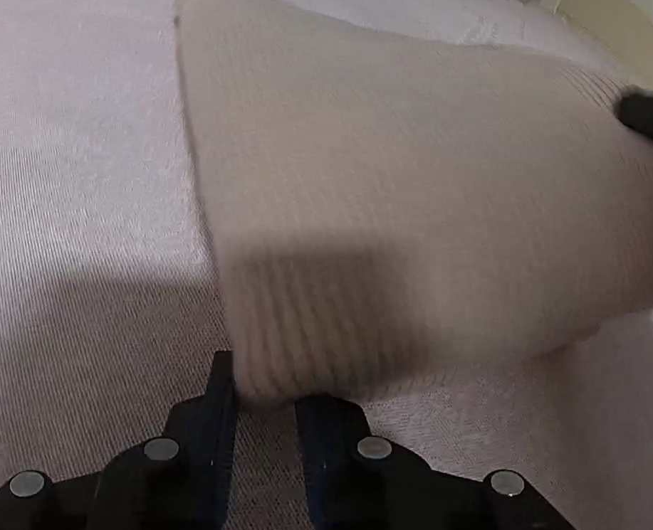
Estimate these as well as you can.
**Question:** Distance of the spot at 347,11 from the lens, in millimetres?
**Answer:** Depth: 409 millimetres.

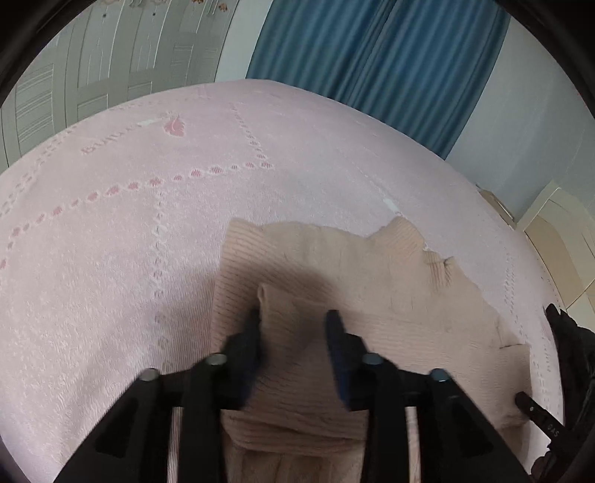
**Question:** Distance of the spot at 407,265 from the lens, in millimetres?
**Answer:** Depth: 215 millimetres.

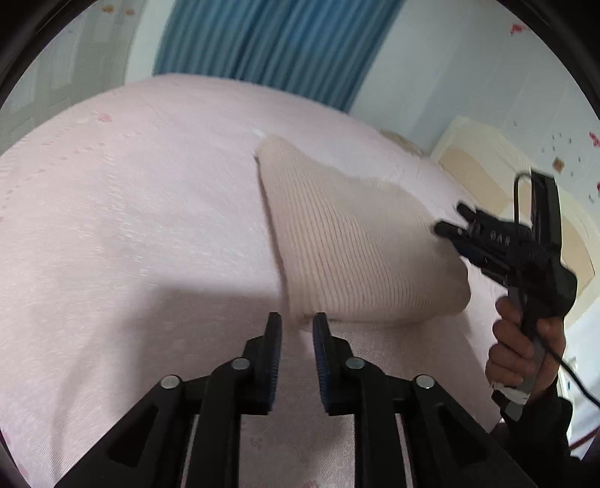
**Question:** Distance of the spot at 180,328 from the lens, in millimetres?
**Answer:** Depth: 133 millimetres.

